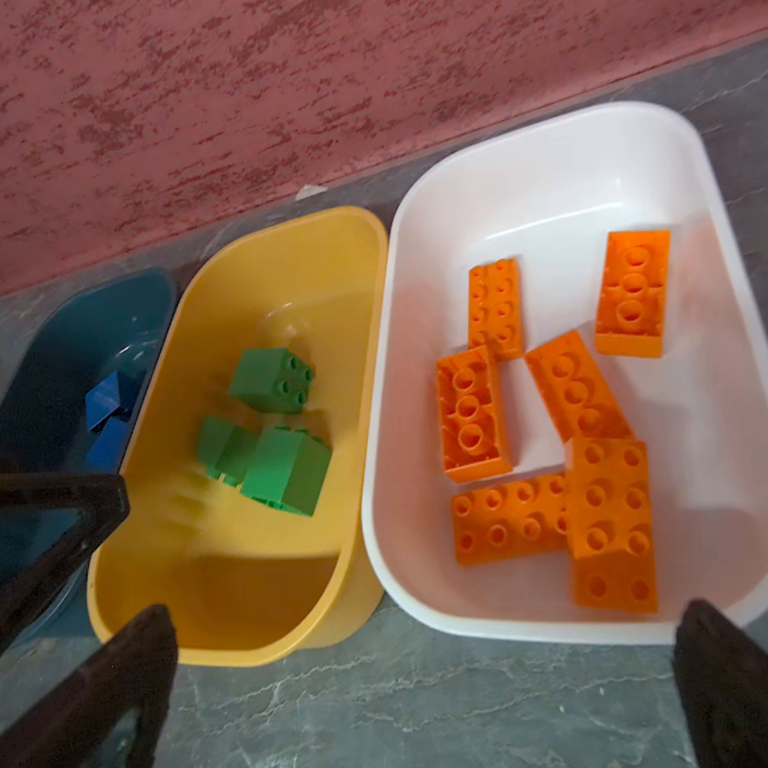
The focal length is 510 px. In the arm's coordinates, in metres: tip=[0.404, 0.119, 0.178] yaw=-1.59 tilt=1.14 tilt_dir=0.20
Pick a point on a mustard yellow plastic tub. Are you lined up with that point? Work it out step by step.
Mustard yellow plastic tub: pixel (267, 584)
Where the gripper would land if lowered straight down: (580, 690)
Error right in the image ~ -0.166 m
Error up in the image ~ 0.053 m
Image right, in the arm's axes = (cos(yaw), sin(yaw)) = (cos(-1.59), sin(-1.59)) = (-0.019, -1.000)
Image up, in the arm's axes = (-sin(yaw), cos(yaw)) = (1.000, -0.019)
Move = error right * image right + error up * image up = -0.166 * (-0.019, -1.000) + 0.053 * (1.000, -0.019) = (0.056, 0.165) m
Goal = tip + move = (0.404, 0.119) + (0.056, 0.165) = (0.460, 0.284) m
Length of the move = sqrt(0.056**2 + 0.165**2) = 0.174 m
Lined up (within 0.02 m)? 0.174 >= 0.02, so no
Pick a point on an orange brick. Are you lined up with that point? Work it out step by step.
Orange brick: pixel (636, 258)
Where the gripper would land if lowered straight down: (580, 690)
Error right in the image ~ 0.070 m
Error up in the image ~ 0.181 m
Image right, in the arm's axes = (cos(yaw), sin(yaw)) = (cos(-1.59), sin(-1.59)) = (-0.019, -1.000)
Image up, in the arm's axes = (-sin(yaw), cos(yaw)) = (1.000, -0.019)
Move = error right * image right + error up * image up = 0.070 * (-0.019, -1.000) + 0.181 * (1.000, -0.019) = (0.180, -0.073) m
Goal = tip + move = (0.404, 0.119) + (0.180, -0.073) = (0.584, 0.046) m
Length of the move = sqrt(0.180**2 + (-0.073)**2) = 0.194 m
Lined up (within 0.02 m)? 0.194 >= 0.02, so no
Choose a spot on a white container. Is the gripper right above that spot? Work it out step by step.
White container: pixel (606, 169)
Where the gripper would land if lowered straight down: (580, 690)
Error right in the image ~ 0.068 m
Error up in the image ~ 0.236 m
Image right, in the arm's axes = (cos(yaw), sin(yaw)) = (cos(-1.59), sin(-1.59)) = (-0.019, -1.000)
Image up, in the arm's axes = (-sin(yaw), cos(yaw)) = (1.000, -0.019)
Move = error right * image right + error up * image up = 0.068 * (-0.019, -1.000) + 0.236 * (1.000, -0.019) = (0.235, -0.072) m
Goal = tip + move = (0.404, 0.119) + (0.235, -0.072) = (0.639, 0.047) m
Length of the move = sqrt(0.235**2 + (-0.072)**2) = 0.246 m
Lined up (within 0.02 m)? 0.246 >= 0.02, so no
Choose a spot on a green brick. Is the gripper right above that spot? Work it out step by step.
Green brick: pixel (292, 458)
Where the gripper would land if lowered straight down: (580, 690)
Error right in the image ~ -0.133 m
Error up in the image ~ 0.106 m
Image right, in the arm's axes = (cos(yaw), sin(yaw)) = (cos(-1.59), sin(-1.59)) = (-0.019, -1.000)
Image up, in the arm's axes = (-sin(yaw), cos(yaw)) = (1.000, -0.019)
Move = error right * image right + error up * image up = -0.133 * (-0.019, -1.000) + 0.106 * (1.000, -0.019) = (0.109, 0.131) m
Goal = tip + move = (0.404, 0.119) + (0.109, 0.131) = (0.513, 0.250) m
Length of the move = sqrt(0.109**2 + 0.131**2) = 0.170 m
Lined up (within 0.02 m)? 0.170 >= 0.02, so no
